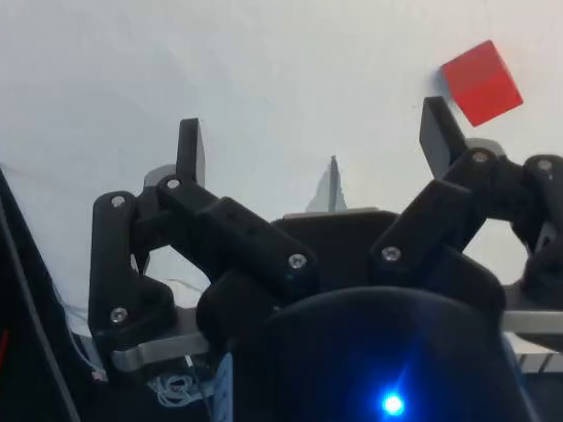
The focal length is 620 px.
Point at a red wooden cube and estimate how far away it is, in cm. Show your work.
Position in the image: (482, 84)
Edges: (465, 52), (496, 115)
Apparent size = √((496 - 465)² + (115 - 52)²) = 70 px
Actual size ≈ 6.6 cm
Depth = focal length × actual size / apparent size = 620 × 6.6 / 70 = 58.5 cm
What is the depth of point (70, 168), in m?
0.719
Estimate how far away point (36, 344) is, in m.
1.188
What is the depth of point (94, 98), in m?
0.646
